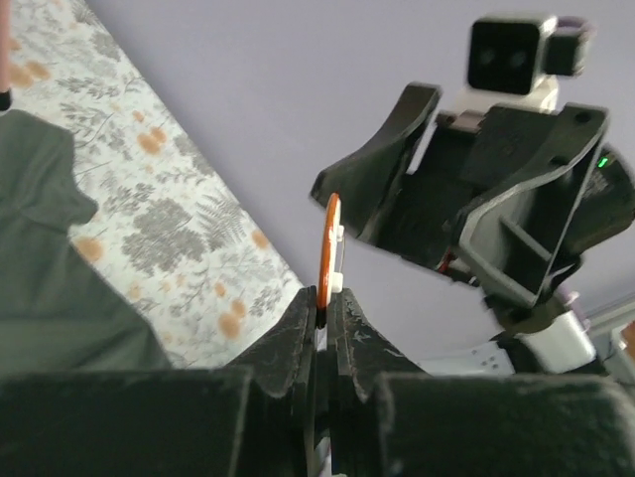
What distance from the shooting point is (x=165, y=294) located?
525 mm

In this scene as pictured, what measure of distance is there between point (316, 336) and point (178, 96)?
2.497 feet

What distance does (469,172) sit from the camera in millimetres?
229

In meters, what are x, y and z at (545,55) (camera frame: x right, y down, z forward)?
(0.128, -0.103, 0.233)

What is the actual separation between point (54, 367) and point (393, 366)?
1.290 ft

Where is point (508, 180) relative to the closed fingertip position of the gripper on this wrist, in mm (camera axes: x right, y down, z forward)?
(75, -44, 23)

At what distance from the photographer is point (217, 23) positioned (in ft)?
2.327

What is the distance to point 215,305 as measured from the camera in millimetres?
584

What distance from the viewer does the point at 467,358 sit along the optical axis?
1.481 feet

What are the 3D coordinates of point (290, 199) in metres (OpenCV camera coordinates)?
(-0.049, -0.071, 0.783)

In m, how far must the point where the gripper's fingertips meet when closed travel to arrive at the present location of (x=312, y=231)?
0.647

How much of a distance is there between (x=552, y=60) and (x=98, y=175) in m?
0.509

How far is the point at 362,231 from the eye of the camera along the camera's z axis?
0.725ft

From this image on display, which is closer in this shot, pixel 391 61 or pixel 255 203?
pixel 391 61

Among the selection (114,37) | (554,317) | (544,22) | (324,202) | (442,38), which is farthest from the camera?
(114,37)

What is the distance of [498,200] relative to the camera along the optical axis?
0.158m

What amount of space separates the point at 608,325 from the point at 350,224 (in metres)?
0.707

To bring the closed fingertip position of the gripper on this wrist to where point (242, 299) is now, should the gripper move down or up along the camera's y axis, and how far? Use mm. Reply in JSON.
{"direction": "down", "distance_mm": 70}

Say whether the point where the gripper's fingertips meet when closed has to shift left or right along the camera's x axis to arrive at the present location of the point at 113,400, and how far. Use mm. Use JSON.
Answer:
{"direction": "left", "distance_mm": 19}

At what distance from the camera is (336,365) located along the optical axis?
8.0cm

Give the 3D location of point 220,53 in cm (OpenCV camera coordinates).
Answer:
(-16.2, -31.1, 72.4)

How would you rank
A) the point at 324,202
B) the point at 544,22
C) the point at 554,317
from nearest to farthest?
the point at 324,202 → the point at 544,22 → the point at 554,317

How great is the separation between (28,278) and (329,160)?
48.0 centimetres

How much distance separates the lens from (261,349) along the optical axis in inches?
3.48

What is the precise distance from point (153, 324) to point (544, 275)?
422mm

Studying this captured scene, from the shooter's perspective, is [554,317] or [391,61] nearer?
[554,317]
